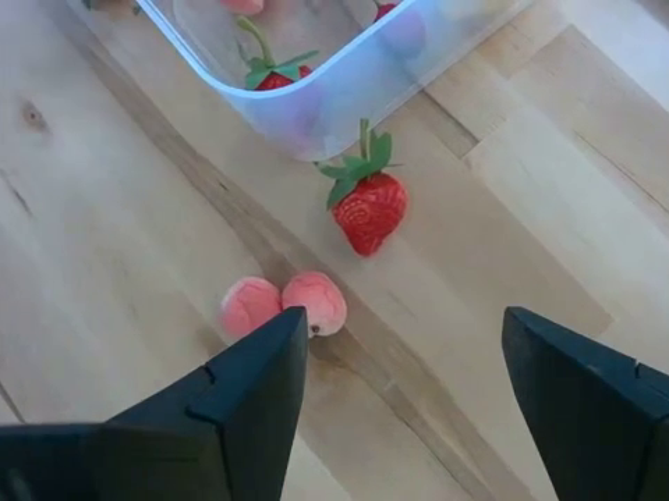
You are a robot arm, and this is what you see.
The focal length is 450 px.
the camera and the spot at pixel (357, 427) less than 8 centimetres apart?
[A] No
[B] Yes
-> A
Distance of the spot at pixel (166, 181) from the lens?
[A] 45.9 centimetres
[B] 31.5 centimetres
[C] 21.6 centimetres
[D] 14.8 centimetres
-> C
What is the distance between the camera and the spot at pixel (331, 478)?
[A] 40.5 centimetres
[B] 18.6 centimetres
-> B
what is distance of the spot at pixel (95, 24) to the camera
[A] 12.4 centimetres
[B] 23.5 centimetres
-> B
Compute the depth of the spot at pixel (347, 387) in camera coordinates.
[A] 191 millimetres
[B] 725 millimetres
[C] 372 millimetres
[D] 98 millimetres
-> A
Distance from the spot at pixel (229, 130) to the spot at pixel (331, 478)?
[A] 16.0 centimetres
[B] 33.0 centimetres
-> A
